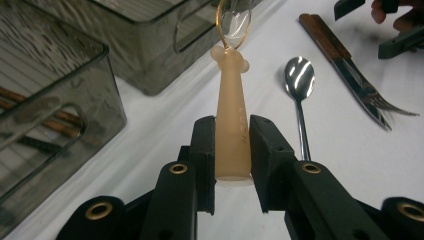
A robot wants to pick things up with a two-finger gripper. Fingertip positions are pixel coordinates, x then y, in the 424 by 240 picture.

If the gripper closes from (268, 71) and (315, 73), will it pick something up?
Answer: Yes

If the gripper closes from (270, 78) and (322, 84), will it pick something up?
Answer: Yes

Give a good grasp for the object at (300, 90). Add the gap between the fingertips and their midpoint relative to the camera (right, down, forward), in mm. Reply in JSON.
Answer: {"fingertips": [[274, 82], [316, 79]], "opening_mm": 54, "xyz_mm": [94, -44, 242]}

